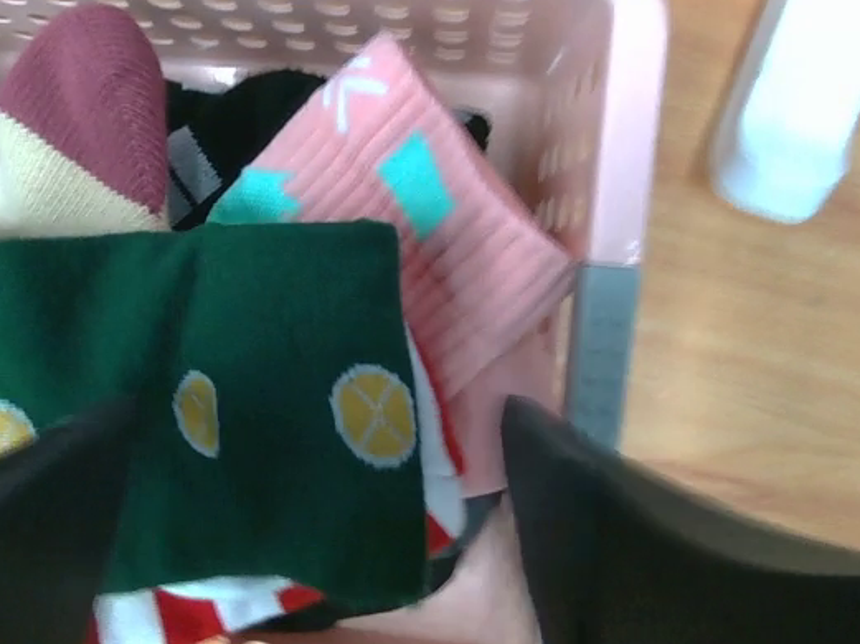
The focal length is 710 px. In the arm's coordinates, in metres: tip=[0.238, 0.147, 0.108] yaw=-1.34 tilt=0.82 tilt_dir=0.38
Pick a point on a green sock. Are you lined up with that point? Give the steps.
Green sock: pixel (195, 355)
Where the gripper would land if it went straight down: (314, 410)
Error right in the image ≈ -0.024 m
Error up in the image ≈ 0.012 m
Image right, in the arm's axes = (cos(yaw), sin(yaw)) = (cos(-1.34), sin(-1.34)) = (0.229, -0.973)
Image up, in the arm's axes = (-sin(yaw), cos(yaw)) = (0.973, 0.229)
Move = error right × image right + error up × image up = -0.024 × (0.229, -0.973) + 0.012 × (0.973, 0.229) = (0.006, 0.026) m
Goal = tip + move = (0.238, 0.147) + (0.006, 0.026) = (0.244, 0.173) m
Length of the move = √(0.006² + 0.026²) = 0.027 m
Lined up (within 0.02 m)? 0.027 ≥ 0.02, so no
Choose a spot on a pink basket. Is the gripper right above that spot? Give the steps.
Pink basket: pixel (623, 89)
Where the gripper would land if it went straight down: (314, 410)
Error right in the image ≈ 0.063 m
Error up in the image ≈ 0.066 m
Image right, in the arm's axes = (cos(yaw), sin(yaw)) = (cos(-1.34), sin(-1.34)) = (0.229, -0.973)
Image up, in the arm's axes = (-sin(yaw), cos(yaw)) = (0.973, 0.229)
Move = error right × image right + error up × image up = 0.063 × (0.229, -0.973) + 0.066 × (0.973, 0.229) = (0.079, -0.046) m
Goal = tip + move = (0.238, 0.147) + (0.079, -0.046) = (0.317, 0.101) m
Length of the move = √(0.079² + (-0.046)²) = 0.091 m
Lined up (within 0.02 m)? 0.091 ≥ 0.02, so no
